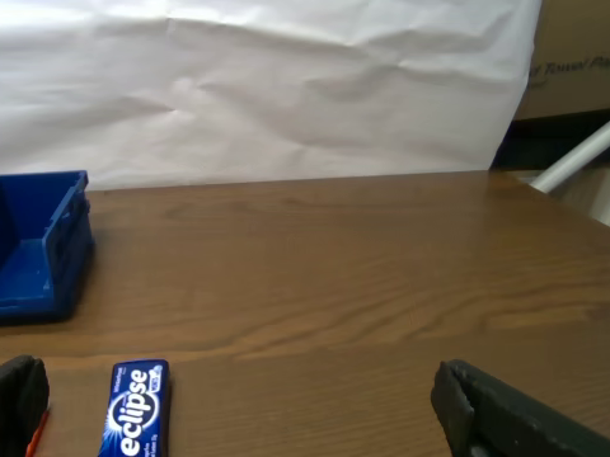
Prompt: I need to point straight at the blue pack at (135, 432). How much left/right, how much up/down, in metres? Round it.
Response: left: 0.07 m / down: 0.15 m

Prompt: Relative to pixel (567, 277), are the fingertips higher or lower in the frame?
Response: lower

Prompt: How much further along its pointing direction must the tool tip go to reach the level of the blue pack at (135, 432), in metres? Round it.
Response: 0.09 m

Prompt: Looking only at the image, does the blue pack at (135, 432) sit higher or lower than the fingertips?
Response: lower

